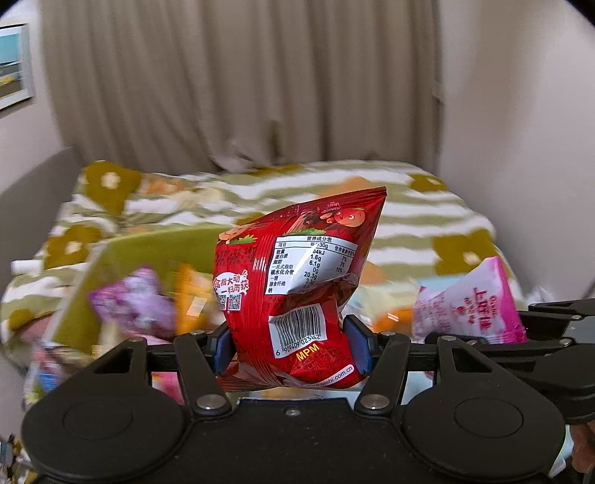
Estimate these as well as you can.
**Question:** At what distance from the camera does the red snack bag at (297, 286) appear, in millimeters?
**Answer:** 116 millimeters

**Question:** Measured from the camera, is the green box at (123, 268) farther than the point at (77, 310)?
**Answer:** Yep

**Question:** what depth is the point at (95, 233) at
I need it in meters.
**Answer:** 0.900 meters

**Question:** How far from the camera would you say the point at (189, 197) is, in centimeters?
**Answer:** 107.0 centimeters

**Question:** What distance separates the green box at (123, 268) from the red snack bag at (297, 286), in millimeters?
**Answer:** 412 millimeters

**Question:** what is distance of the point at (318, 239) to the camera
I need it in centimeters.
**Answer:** 12.2 centimeters

